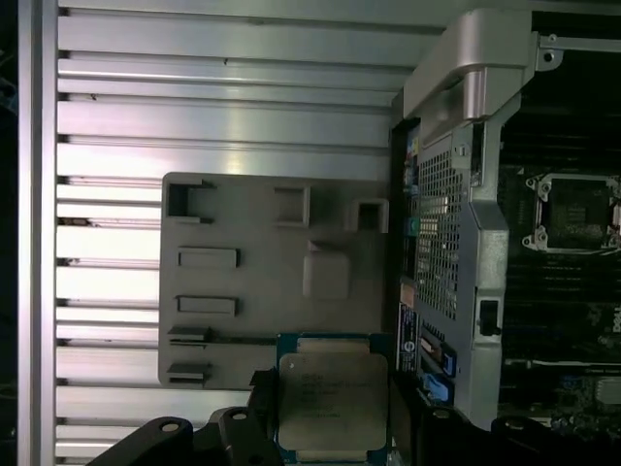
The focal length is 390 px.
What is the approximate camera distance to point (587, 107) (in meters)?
0.338

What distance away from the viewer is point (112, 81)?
0.362 metres

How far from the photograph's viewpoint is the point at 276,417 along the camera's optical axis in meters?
0.144

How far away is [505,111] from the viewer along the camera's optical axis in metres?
0.221

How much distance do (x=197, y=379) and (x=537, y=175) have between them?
1.218 feet

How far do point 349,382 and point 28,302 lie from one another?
1.192ft

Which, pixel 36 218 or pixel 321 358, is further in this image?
pixel 36 218

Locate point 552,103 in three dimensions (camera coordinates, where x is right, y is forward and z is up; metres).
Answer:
(0.218, 0.341, 0.121)

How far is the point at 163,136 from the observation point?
0.366 metres

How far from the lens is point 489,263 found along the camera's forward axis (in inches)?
8.28

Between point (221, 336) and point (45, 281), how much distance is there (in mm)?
179

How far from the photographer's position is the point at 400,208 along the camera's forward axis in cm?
35.8

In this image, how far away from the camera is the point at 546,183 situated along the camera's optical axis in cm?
36.0

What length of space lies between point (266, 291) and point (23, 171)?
25.9 centimetres

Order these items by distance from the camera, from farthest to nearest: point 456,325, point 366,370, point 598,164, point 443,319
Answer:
1. point 598,164
2. point 443,319
3. point 456,325
4. point 366,370

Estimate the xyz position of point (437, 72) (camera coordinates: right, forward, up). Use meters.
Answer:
(0.080, 0.242, 0.105)

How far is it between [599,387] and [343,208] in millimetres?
304

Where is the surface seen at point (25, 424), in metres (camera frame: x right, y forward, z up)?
(-0.278, 0.371, -0.183)

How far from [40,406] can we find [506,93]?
1.561 feet

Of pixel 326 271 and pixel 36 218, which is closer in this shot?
pixel 326 271

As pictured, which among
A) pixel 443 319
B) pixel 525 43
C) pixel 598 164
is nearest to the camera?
pixel 525 43

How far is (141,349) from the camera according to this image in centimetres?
37.5

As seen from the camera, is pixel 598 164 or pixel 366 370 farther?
pixel 598 164
